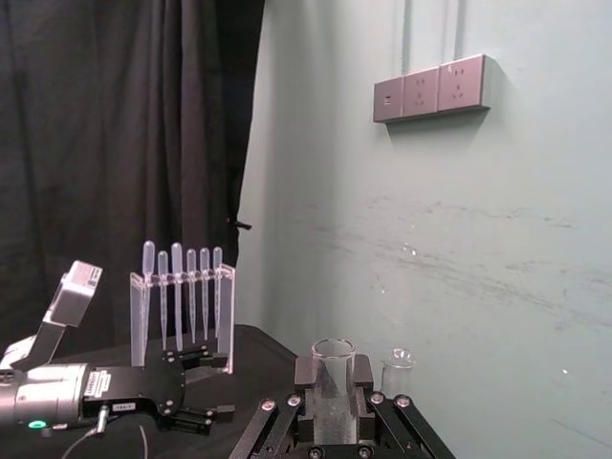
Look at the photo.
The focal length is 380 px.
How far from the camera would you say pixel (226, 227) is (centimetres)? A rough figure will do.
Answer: 104
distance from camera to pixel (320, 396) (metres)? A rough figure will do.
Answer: 0.15
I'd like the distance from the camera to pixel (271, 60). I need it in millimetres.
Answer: 1344
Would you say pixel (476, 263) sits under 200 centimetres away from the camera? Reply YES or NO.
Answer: YES
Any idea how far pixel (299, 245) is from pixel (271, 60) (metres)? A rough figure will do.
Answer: 0.68
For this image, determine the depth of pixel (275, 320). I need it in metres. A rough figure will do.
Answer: 1.39
